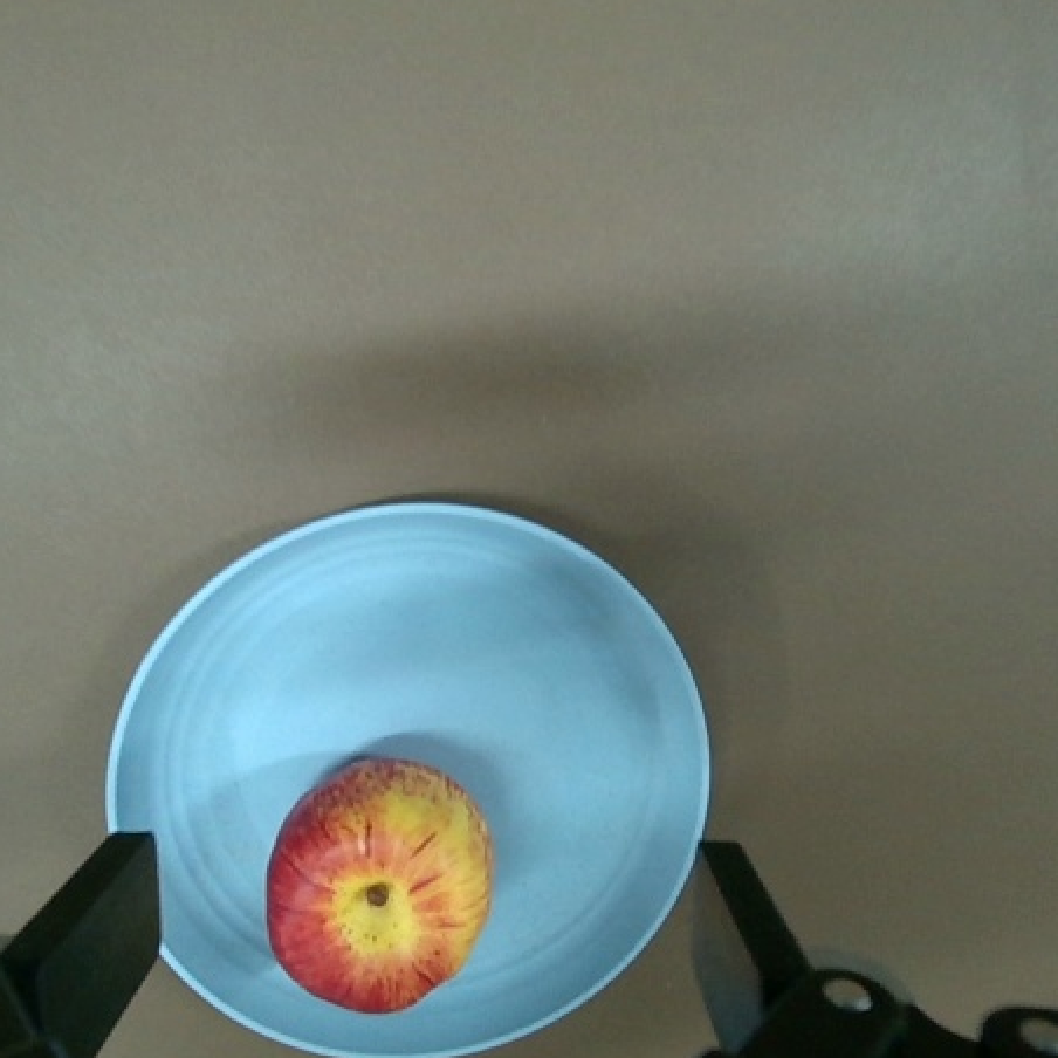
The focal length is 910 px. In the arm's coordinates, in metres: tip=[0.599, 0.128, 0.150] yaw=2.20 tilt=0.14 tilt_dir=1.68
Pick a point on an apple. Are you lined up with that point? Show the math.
Apple: at (380, 862)
Where the gripper would land: (401, 663)
Error right in the picture ≈ -0.010 m
Error up in the picture ≈ -0.044 m
Picture right, in the arm's axes = (cos(yaw), sin(yaw)) = (cos(2.20), sin(2.20)) = (-0.589, 0.808)
Picture up, in the arm's axes = (-sin(yaw), cos(yaw)) = (-0.808, -0.589)
Move = error right * picture right + error up * picture up = -0.010 * (-0.589, 0.808) + (-0.044) * (-0.808, -0.589) = (0.041, 0.018) m
Goal = tip + move = (0.599, 0.128) + (0.041, 0.018) = (0.640, 0.146) m
Distance to move = sqrt(0.041^2 + 0.018^2) = 0.045 m
Lined up (within 0.02 m)? 0.045 >= 0.02, so no
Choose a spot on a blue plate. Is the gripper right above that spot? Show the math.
Blue plate: at (459, 640)
Where the gripper would land: (401, 663)
Error right in the picture ≈ 0.020 m
Error up in the picture ≈ 0.007 m
Picture right, in the arm's axes = (cos(yaw), sin(yaw)) = (cos(2.20), sin(2.20)) = (-0.589, 0.808)
Picture up, in the arm's axes = (-sin(yaw), cos(yaw)) = (-0.808, -0.589)
Move = error right * picture right + error up * picture up = 0.020 * (-0.589, 0.808) + 0.007 * (-0.808, -0.589) = (-0.017, 0.012) m
Goal = tip + move = (0.599, 0.128) + (-0.017, 0.012) = (0.582, 0.140) m
Distance to move = sqrt((-0.017)^2 + 0.012^2) = 0.021 m
Lined up (within 0.02 m)? 0.021 >= 0.02, so no
